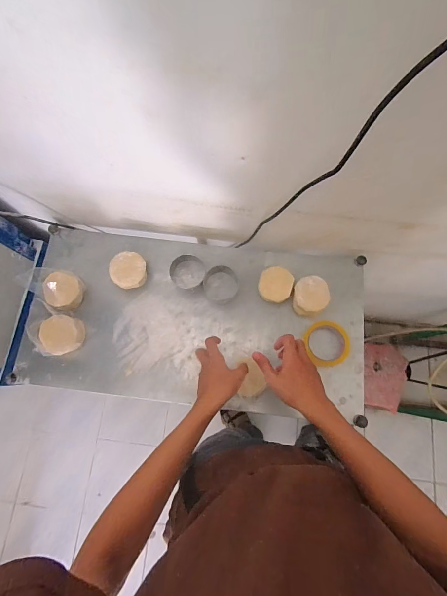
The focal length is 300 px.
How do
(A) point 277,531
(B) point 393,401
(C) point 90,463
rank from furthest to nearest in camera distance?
(C) point 90,463
(B) point 393,401
(A) point 277,531

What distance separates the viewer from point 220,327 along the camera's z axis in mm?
706

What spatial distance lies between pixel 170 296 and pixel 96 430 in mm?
998

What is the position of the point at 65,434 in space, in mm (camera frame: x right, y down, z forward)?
(-701, 606, 1326)

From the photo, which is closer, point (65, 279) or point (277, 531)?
point (277, 531)

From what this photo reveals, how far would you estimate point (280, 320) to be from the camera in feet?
2.349

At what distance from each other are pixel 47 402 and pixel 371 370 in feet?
4.636

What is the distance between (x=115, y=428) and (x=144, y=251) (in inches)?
40.82

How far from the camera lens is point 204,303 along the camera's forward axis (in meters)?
0.720

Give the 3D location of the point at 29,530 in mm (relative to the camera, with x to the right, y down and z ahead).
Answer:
(-849, 1017, 1305)

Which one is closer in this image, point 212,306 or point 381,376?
point 212,306

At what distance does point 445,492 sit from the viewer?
1284mm

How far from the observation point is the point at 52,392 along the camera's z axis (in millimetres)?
1355

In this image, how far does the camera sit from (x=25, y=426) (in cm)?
137.3

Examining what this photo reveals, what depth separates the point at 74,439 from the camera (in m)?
1.333

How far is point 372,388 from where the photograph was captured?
122.8 cm

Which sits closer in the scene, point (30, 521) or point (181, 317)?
point (181, 317)

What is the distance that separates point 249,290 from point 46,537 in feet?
4.602

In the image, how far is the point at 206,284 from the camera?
0.738 meters

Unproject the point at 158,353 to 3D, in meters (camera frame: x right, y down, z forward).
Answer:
(-0.152, 0.131, 0.697)

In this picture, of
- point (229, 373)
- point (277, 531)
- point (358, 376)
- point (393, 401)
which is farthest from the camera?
point (393, 401)

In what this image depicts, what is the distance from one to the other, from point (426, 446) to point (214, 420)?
37.19 inches

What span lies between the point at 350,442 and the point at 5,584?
39.9 cm
